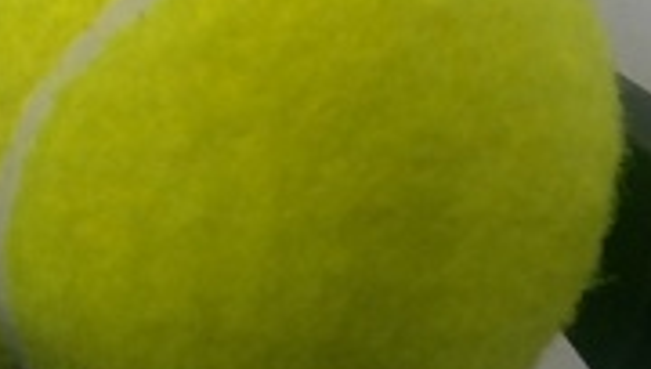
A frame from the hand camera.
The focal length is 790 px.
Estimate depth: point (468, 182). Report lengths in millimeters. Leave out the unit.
55
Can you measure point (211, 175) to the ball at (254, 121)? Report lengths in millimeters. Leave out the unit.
4
